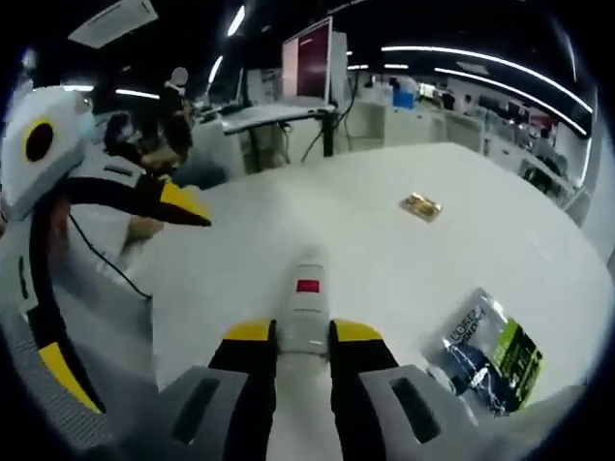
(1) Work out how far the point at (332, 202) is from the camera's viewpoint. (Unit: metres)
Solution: 0.337 m
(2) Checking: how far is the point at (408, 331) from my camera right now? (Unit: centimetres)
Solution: 15.7 cm
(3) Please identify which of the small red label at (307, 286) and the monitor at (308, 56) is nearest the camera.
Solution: The small red label
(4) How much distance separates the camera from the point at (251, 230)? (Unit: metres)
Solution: 0.288 m
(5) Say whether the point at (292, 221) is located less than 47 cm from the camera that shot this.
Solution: Yes
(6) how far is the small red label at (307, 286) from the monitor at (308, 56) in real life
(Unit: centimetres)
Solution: 56.9 cm
